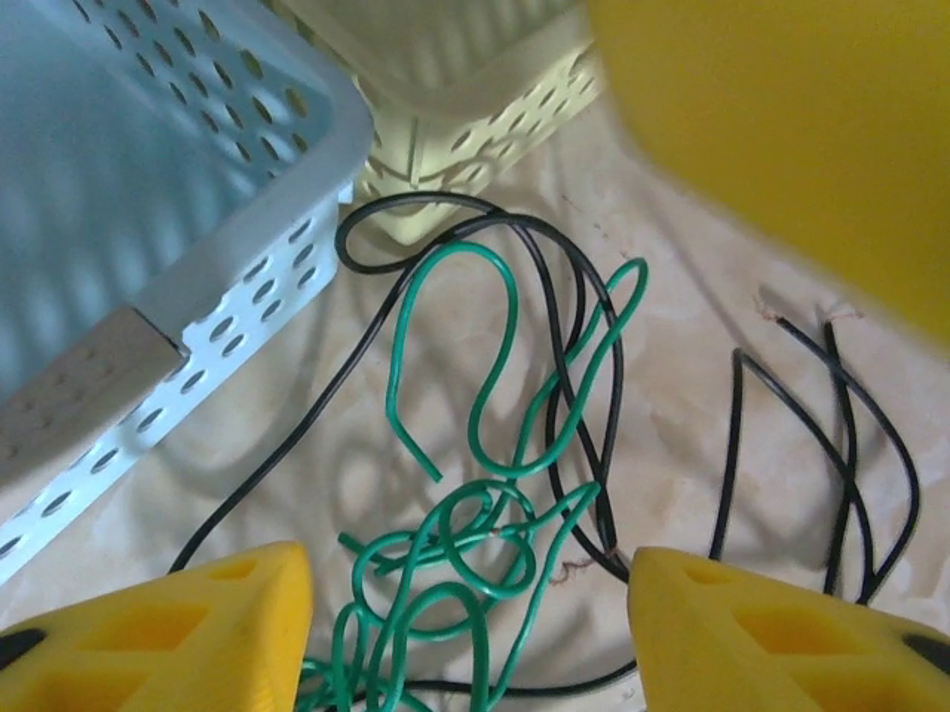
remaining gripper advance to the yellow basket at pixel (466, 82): 7.4 centimetres.
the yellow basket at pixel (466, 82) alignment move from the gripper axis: Left by 0.1 centimetres and up by 7.1 centimetres.
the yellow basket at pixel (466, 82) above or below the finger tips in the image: Above.
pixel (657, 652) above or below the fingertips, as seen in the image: Below.
